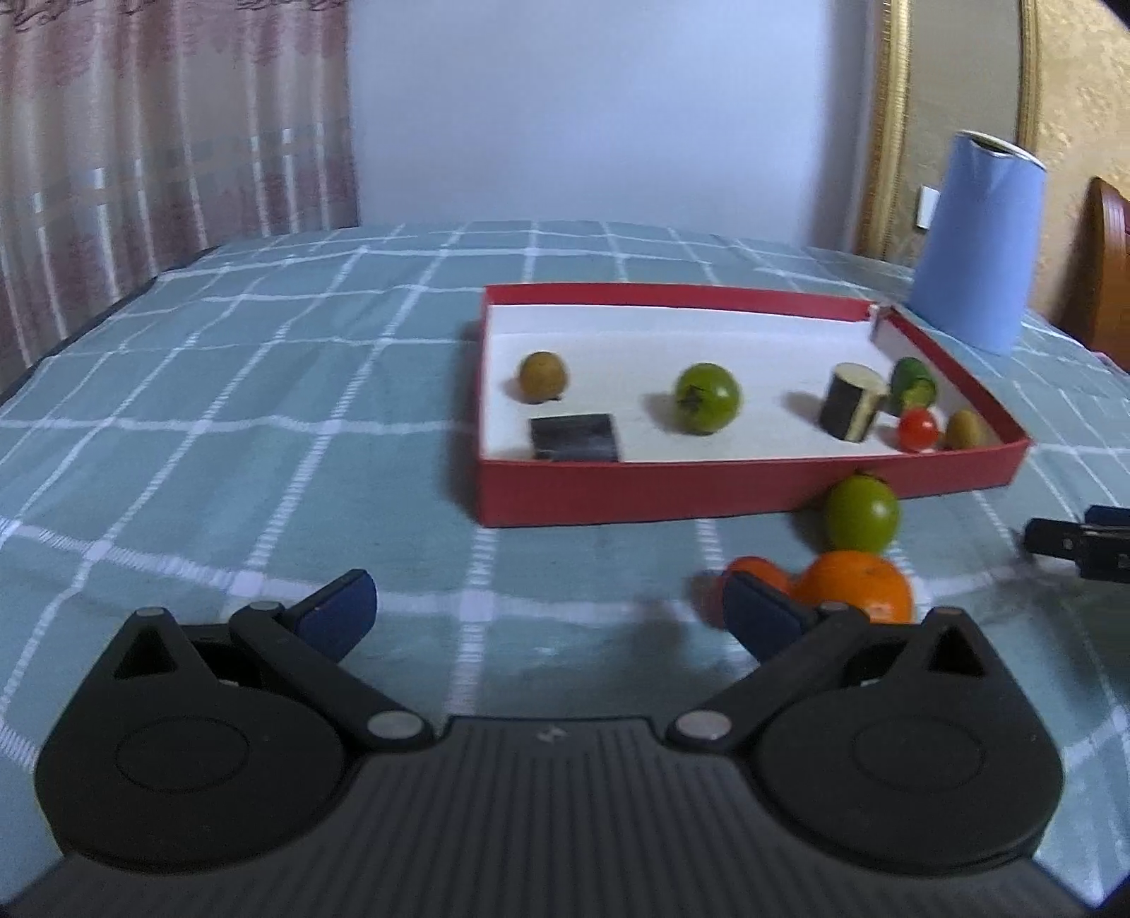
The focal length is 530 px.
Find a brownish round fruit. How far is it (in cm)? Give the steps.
Position in the image: (543, 377)
Edges: (538, 352), (547, 401)
Apparent span = sqrt((547 - 538)**2 + (401 - 352)**2) = 50 px
Real span ~ 2.5 cm
Depth = focal length * real span / apparent span = 530 * 2.5 / 50 = 26.5 cm
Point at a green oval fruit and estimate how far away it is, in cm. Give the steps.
Position in the image: (708, 396)
Edges: (707, 363), (707, 433)
Apparent span = 433 - 363 = 70 px
Real span ~ 3.4 cm
Depth = focal length * real span / apparent span = 530 * 3.4 / 70 = 25.7 cm
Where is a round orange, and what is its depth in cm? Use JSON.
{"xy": [865, 581], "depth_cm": 14.4}
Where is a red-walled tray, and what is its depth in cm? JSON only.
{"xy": [626, 355], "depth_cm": 32.1}
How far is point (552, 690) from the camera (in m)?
0.146
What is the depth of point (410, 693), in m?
0.142
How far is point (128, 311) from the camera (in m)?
0.421
